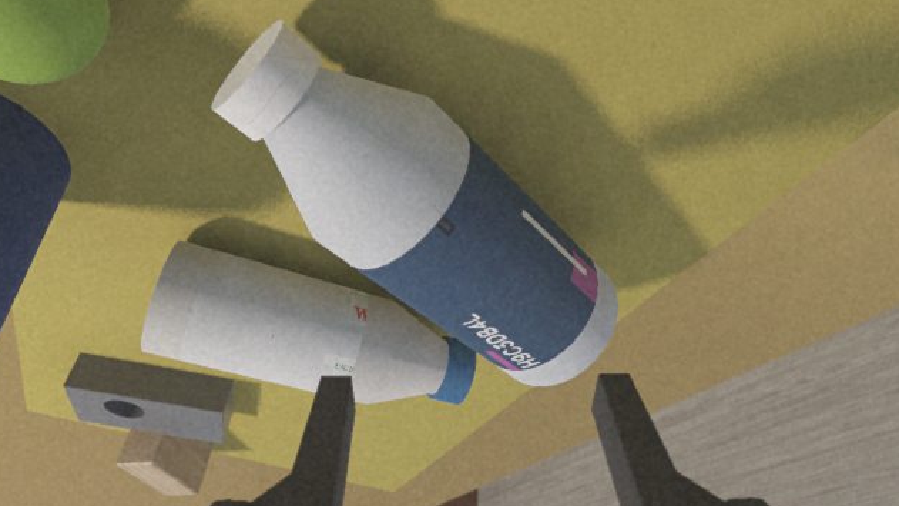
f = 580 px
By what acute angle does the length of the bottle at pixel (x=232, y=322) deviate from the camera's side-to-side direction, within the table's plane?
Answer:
Around 24 degrees
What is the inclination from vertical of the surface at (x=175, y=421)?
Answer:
Around 90 degrees
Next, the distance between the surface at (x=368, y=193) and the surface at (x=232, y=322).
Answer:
Around 103 mm
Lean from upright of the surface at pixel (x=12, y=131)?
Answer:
Around 6 degrees
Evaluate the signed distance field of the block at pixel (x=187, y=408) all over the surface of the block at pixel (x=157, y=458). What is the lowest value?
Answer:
Around 9 mm
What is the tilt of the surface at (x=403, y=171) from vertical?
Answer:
Around 38 degrees
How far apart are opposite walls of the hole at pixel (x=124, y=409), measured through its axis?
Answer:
Around 23 mm
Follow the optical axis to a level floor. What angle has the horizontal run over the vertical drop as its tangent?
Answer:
Around 48 degrees
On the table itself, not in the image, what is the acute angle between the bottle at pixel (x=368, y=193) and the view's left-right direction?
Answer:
Around 50 degrees
